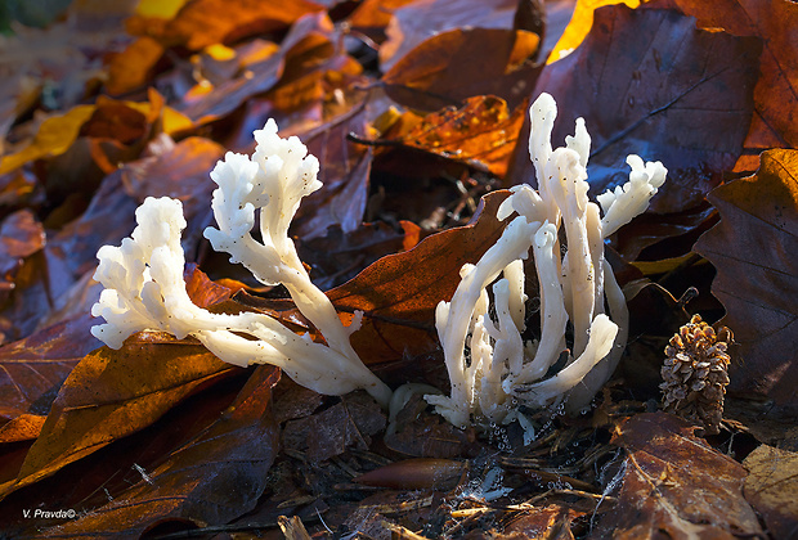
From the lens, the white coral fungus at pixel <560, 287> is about 0.173 m away.
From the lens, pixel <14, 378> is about 0.216 m away.
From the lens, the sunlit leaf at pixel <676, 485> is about 0.160 m away.
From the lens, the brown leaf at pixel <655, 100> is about 0.210 m away.
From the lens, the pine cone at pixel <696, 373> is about 0.171 m away.
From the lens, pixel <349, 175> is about 0.254 m away.
